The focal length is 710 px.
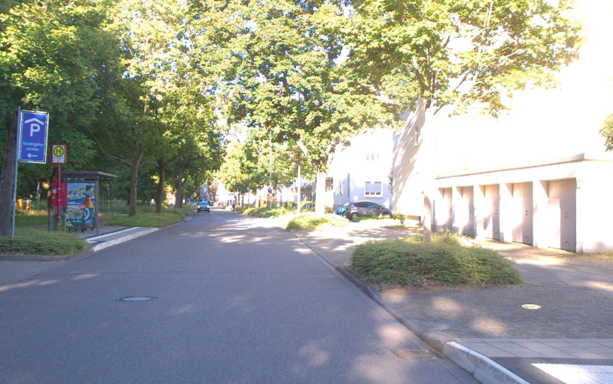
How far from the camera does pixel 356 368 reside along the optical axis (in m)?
7.22

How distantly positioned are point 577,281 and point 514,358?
267 inches

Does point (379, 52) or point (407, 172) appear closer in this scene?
point (379, 52)

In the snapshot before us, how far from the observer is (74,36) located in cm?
1816

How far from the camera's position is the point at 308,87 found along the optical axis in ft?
110

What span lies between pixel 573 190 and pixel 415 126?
2551 centimetres

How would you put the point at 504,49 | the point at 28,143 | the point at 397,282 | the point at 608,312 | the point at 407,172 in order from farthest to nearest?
the point at 407,172, the point at 28,143, the point at 504,49, the point at 397,282, the point at 608,312

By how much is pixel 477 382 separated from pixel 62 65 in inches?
611

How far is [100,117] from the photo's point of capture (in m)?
40.2

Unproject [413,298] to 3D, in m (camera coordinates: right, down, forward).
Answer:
(1.81, 1.70, 12.03)

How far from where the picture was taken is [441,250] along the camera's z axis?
43.9 ft

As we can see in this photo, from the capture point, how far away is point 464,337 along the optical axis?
853cm

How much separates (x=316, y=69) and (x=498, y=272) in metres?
24.5

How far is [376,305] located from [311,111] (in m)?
24.9

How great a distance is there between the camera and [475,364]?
23.0ft

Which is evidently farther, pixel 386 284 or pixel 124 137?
pixel 124 137

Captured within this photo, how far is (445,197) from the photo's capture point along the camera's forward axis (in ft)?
107

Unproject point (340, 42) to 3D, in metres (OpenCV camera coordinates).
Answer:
(0.74, -3.05, 15.26)

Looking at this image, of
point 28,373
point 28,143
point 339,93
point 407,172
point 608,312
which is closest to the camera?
point 28,373

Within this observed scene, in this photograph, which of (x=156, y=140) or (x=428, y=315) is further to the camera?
(x=156, y=140)

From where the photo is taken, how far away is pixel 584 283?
12995 mm

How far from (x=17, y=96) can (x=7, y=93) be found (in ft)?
2.06

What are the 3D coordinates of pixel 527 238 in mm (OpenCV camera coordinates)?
(7073, 1408, 23076)
